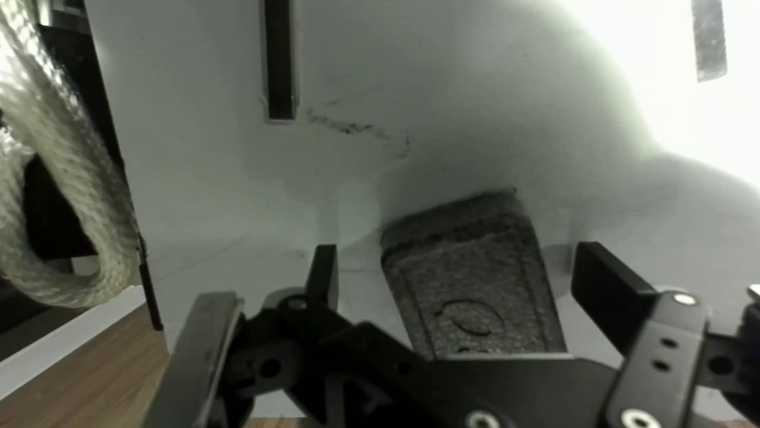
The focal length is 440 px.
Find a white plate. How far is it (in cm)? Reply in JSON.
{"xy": [196, 190], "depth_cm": 17.7}
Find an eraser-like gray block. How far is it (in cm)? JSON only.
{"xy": [475, 292], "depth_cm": 14.9}
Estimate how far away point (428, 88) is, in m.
0.154
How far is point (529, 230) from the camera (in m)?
0.139
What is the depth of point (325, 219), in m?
0.172
